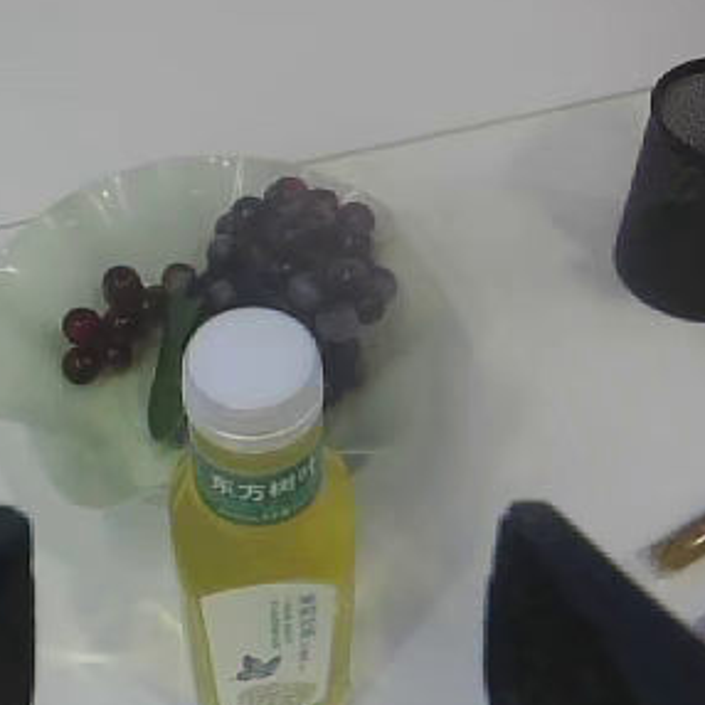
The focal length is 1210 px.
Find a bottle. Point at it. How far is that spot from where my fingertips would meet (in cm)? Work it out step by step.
Where the fingertips would meet: at (260, 589), depth ≈ 12.0 cm
Bottle: at (262, 494), depth ≈ 35.9 cm
Ahead = object depth − fingertip depth = 35.9 − 12.0 = 23.9 cm
Right of the fingertips ≈ 0.5 cm
Down from the fingertips ≈ 3.5 cm
Total distance = √(ahead² + right² + down²) = √(23.9² + 0.5² + 3.5²) = 24.2 cm
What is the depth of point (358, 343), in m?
0.544
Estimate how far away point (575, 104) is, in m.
0.724
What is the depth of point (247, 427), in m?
0.338
